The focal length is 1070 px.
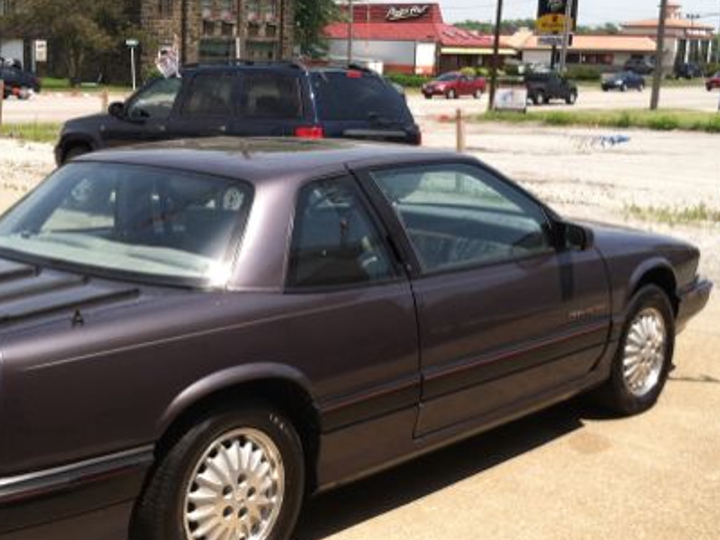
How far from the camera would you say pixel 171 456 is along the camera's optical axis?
11.3 ft

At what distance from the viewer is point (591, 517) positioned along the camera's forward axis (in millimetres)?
4583

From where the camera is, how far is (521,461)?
17.2 ft

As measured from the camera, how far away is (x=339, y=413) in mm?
3988

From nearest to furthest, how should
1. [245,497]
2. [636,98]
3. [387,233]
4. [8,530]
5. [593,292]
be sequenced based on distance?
[8,530] → [245,497] → [387,233] → [593,292] → [636,98]

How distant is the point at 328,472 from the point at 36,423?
4.22 ft

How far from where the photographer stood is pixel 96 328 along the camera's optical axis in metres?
3.30

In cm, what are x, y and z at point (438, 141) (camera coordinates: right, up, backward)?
(199, 329, -2747)

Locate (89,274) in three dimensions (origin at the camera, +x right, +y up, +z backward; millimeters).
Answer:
(-994, -17, -3871)

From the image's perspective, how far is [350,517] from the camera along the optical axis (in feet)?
14.8

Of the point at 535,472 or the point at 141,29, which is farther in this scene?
the point at 141,29

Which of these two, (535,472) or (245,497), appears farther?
(535,472)

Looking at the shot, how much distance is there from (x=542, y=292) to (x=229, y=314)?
6.05 feet

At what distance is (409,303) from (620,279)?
1661mm

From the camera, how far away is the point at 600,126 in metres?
36.8

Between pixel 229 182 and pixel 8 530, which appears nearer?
pixel 8 530

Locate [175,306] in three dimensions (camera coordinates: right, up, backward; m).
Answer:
(-0.62, -0.12, -3.55)

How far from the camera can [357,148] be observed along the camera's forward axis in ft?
15.8

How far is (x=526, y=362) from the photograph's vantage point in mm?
4896

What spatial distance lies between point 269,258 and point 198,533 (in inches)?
39.3

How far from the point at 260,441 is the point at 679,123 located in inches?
1376

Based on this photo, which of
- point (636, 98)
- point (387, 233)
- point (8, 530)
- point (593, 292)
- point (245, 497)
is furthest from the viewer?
point (636, 98)

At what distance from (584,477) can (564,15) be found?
227ft
